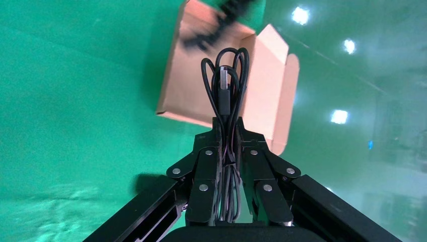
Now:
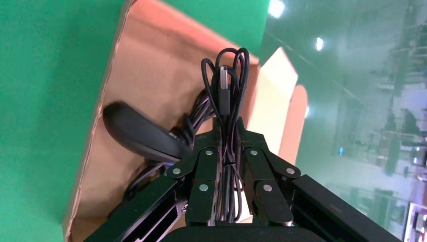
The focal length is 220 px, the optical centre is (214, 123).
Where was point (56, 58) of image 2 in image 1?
[147, 25]
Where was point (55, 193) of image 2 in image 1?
[147, 91]
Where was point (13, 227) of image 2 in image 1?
[131, 103]
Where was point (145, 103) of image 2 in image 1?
[188, 50]
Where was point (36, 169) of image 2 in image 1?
[140, 77]
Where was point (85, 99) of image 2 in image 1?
[159, 46]
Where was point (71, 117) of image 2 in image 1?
[154, 54]
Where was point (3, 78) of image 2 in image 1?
[128, 33]
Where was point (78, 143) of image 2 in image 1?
[157, 68]
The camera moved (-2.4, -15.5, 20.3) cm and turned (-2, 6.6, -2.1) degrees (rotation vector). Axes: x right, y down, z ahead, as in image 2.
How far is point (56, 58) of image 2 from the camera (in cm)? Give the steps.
In image 1: (147, 25)
Lens distortion: small
With the camera's turn undone = (147, 25) rotated by (2, -6.6, 2.1) degrees = (121, 8)
Parallax in x = 121 - 56 = 65 px
Pixels from centre = 121 - 214 = -93 px
Depth = (focal length * move right - pixels from centre * move ahead) / parallax = (220 * (-2.4) - (-93) * 20.3) / 65 = (-528 - (-1887.9)) / 65 = 1359.9 / 65 = 20.9 cm
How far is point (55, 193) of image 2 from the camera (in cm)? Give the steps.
In image 1: (147, 91)
Lens distortion: small
With the camera's turn undone = (147, 91) rotated by (2, -6.6, 2.1) degrees = (119, 79)
Parallax in y = 79 - 193 = -114 px
Pixels from centre = 79 - 123 = -44 px
Depth = (focal length * move down - pixels from centre * move ahead) / parallax = (220 * (-15.5) - (-44) * 20.3) / (-114) = (-3410 - (-893.2)) / (-114) = -2516.8 / (-114) = 22.1 cm
